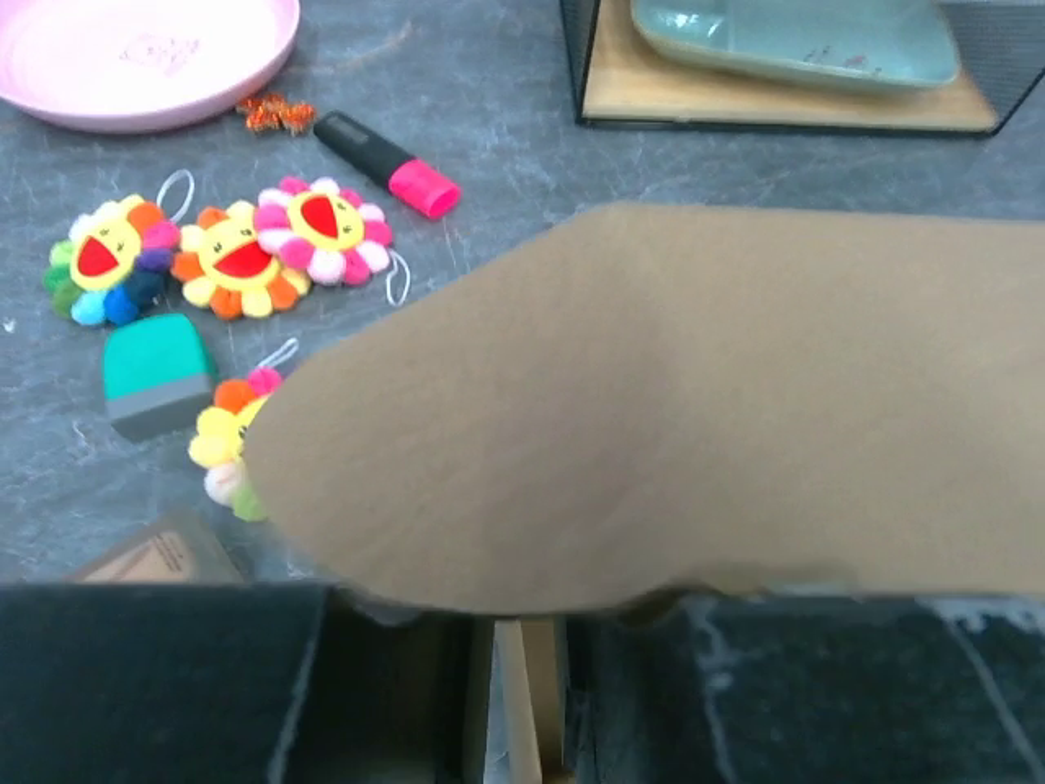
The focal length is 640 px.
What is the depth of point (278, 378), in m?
0.287
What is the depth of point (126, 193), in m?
0.362
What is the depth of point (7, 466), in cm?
27.5
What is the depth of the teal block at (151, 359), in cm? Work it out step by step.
Real size ≈ 5.5 cm
Opposite edges: (140, 319), (172, 431)
Size in the image = √((172 − 140)² + (431 − 319)²) = 116 px
Depth = focal length × real size / size in the image = 640 × 5.5 / 116 = 30.3 cm
